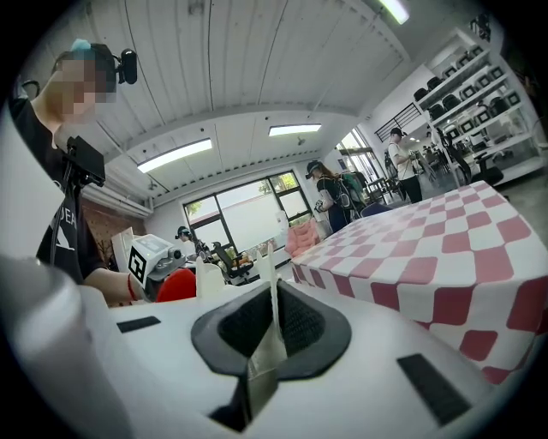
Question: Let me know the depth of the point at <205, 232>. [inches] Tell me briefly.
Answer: Seen from the camera, the point at <205, 232> lies at a depth of 120.0 in.

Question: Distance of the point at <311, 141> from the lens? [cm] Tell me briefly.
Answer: In this image, the depth of the point at <311, 141> is roughly 327.7 cm.

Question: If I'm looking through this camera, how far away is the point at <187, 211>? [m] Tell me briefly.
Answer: The point at <187, 211> has a depth from the camera of 2.973 m.

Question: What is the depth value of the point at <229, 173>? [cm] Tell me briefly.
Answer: From the viewpoint of this photo, the point at <229, 173> is 311.2 cm away.

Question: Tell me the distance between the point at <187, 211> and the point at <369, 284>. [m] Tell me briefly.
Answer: Straight-line distance, the point at <187, 211> to the point at <369, 284>: 3.742 m.

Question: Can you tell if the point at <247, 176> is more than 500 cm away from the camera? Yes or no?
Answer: no

